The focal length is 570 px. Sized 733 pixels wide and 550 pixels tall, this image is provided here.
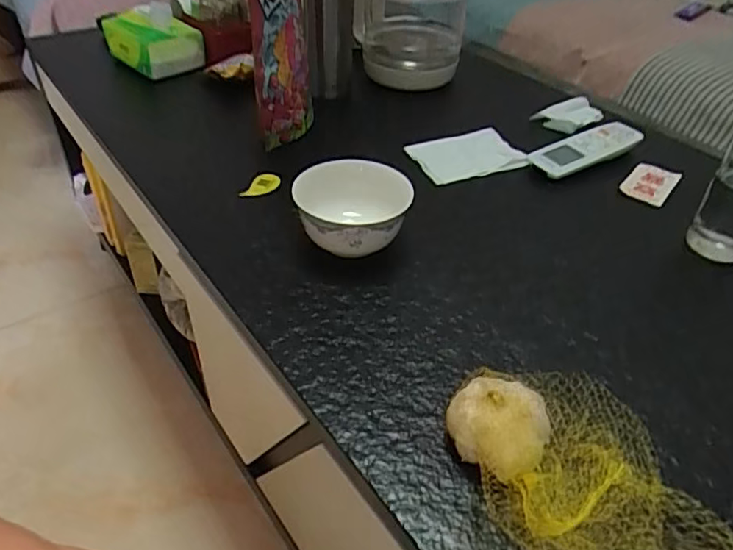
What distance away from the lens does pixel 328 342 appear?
465 mm

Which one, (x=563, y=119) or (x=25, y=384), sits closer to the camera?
(x=563, y=119)

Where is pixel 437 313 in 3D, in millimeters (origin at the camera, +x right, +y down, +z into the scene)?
(61, 33, 495)

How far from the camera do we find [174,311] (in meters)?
0.75

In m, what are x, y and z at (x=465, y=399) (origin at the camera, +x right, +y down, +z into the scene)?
(0.066, 0.084, 0.385)

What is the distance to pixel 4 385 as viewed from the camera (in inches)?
38.24

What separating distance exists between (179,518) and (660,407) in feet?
2.21

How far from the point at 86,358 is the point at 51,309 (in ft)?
0.60

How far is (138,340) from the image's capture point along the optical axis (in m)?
1.04

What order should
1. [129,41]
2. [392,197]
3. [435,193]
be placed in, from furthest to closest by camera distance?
[129,41] → [435,193] → [392,197]

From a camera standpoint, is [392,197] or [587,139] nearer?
[392,197]

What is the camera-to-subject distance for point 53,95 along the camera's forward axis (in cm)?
85.9

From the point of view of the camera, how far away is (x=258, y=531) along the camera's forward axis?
793mm

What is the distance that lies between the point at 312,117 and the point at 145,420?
54.4cm

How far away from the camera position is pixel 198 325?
696mm

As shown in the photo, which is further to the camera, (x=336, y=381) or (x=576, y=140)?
(x=576, y=140)

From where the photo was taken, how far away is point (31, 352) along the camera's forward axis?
40.51 inches

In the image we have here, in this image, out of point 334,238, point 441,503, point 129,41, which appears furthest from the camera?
point 129,41

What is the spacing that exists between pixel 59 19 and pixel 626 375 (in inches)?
46.99

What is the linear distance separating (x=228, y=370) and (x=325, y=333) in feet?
0.92

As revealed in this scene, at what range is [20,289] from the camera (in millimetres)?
1151

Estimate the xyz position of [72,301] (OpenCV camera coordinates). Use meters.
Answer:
(-0.583, 0.053, 1.125)

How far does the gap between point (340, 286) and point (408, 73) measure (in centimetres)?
49.5
